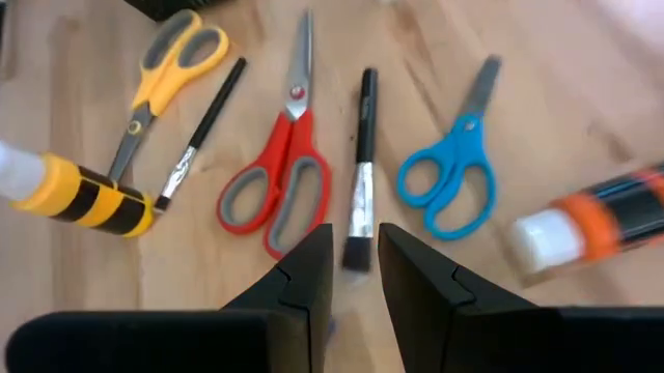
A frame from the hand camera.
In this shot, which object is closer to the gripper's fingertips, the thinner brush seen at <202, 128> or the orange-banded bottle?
the orange-banded bottle
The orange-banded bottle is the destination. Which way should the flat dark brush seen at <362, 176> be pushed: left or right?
right
